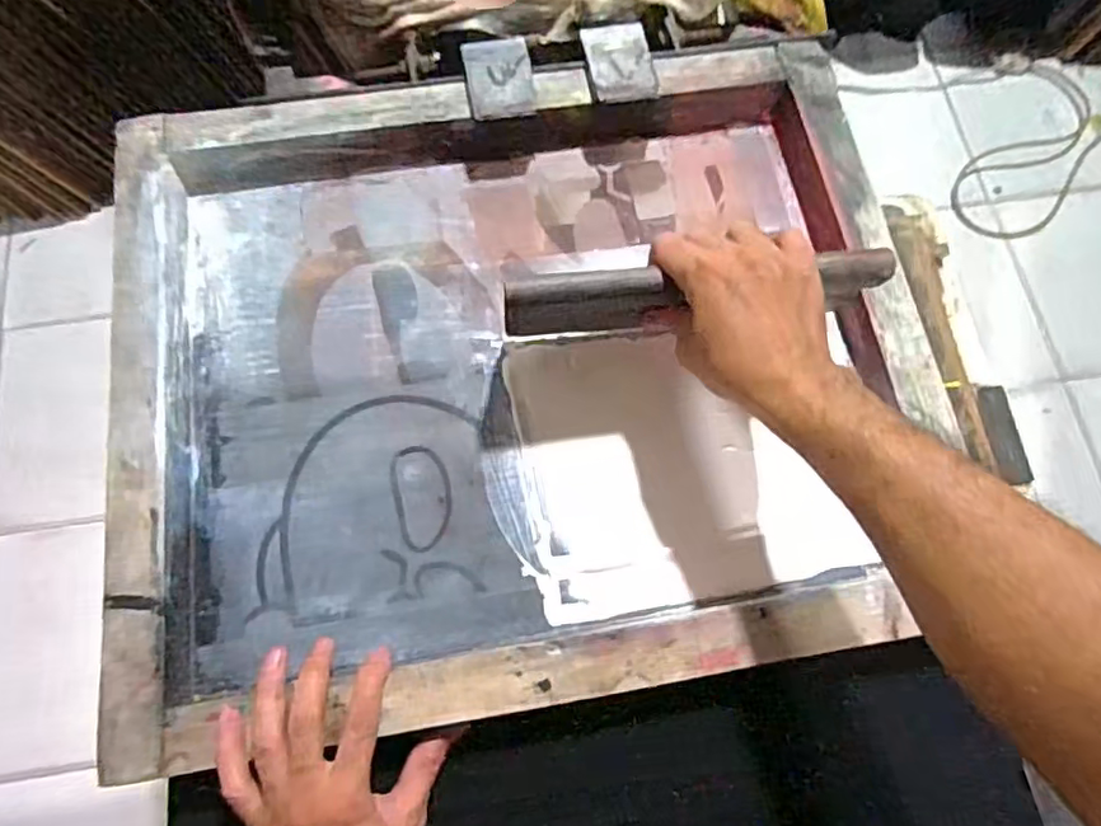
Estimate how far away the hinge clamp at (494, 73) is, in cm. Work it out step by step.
Edges: (494, 39), (504, 118)
True size: about 6.3 cm
Apparent size = sqrt((504 - 494)^2 + (118 - 39)^2) = 80 px
Focal length: about 710 px
Depth = focal length * true size / apparent size = 710 * 6.3 / 80 = 55.9 cm
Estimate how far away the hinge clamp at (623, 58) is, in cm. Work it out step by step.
Edges: (612, 24), (629, 102)
True size: about 6.5 cm
Apparent size = sqrt((629 - 612)^2 + (102 - 24)^2) = 80 px
Depth = focal length * true size / apparent size = 710 * 6.5 / 80 = 57.7 cm
